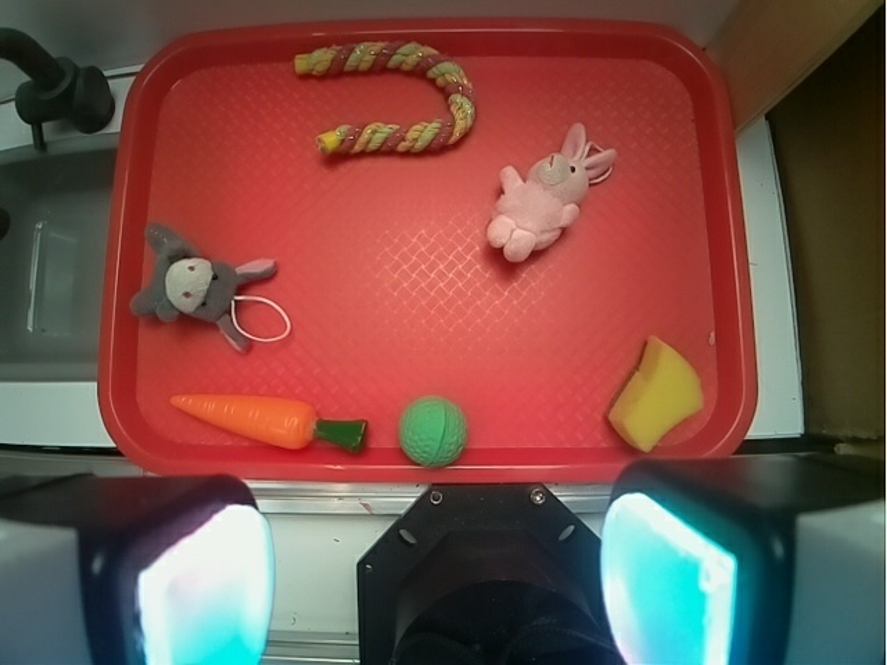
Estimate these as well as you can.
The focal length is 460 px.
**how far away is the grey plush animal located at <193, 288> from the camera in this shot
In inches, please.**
I'd say 10.6 in.

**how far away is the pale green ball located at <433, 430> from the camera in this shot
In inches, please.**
I'd say 9.6 in.

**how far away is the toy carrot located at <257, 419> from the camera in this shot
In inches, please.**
I'd say 10.7 in.

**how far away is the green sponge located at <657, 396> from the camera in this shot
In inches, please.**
I'd say 9.8 in.

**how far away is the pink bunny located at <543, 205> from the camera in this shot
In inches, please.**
I'd say 10.2 in.

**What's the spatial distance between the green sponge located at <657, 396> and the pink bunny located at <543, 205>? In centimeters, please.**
I get 12.4 cm.

